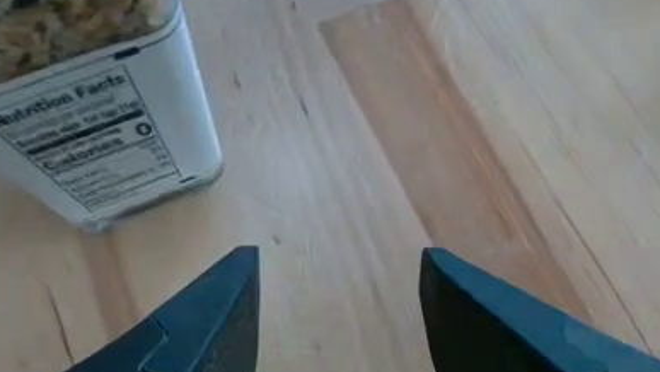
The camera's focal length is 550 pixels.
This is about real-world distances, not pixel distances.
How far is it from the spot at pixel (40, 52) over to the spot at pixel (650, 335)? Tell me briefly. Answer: Around 15.5 cm, point to point.
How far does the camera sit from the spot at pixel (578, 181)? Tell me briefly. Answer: Looks like 16.1 cm.
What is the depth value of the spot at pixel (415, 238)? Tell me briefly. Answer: 15.1 cm, roughly.
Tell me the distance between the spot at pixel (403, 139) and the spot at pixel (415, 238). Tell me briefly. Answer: Somewhere around 2.9 cm.
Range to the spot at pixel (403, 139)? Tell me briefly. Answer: About 16.0 cm from the camera.
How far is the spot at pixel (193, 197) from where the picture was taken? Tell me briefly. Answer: It's about 14.9 cm away.
